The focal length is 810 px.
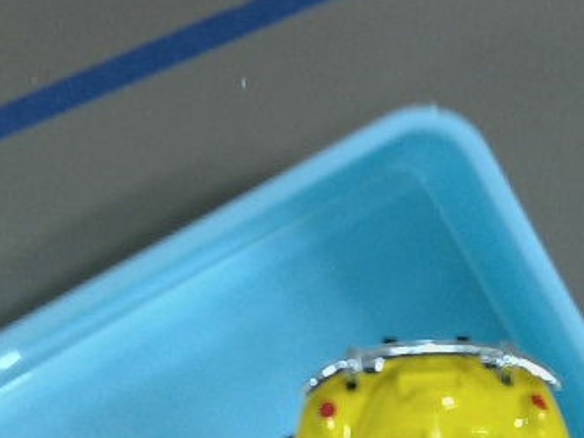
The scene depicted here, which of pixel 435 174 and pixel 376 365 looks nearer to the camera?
pixel 376 365

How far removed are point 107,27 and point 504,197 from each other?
0.449 ft

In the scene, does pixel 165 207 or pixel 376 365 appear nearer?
pixel 376 365

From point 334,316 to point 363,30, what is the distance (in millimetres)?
91

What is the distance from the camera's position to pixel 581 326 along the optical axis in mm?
258

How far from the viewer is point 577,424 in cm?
26.1

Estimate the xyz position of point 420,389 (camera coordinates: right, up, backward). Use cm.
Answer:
(2.1, -2.8, -12.7)

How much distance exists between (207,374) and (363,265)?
62 millimetres

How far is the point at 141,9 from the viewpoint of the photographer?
0.870 feet

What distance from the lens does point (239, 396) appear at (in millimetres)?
265

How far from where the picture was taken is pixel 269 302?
263 millimetres

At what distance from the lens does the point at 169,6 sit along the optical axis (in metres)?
0.264

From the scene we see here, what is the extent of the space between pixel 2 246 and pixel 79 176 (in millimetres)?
35

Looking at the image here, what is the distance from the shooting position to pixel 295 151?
26.4 centimetres

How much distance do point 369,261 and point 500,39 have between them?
8.2 cm

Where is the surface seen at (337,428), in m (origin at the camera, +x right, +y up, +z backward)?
(0.007, -0.034, -0.129)

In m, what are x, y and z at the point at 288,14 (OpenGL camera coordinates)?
(-0.001, 0.064, -0.261)

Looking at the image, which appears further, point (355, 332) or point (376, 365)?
point (355, 332)

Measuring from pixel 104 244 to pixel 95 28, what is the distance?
6.8cm

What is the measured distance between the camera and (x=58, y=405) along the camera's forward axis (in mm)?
266

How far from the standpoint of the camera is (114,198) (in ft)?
0.886
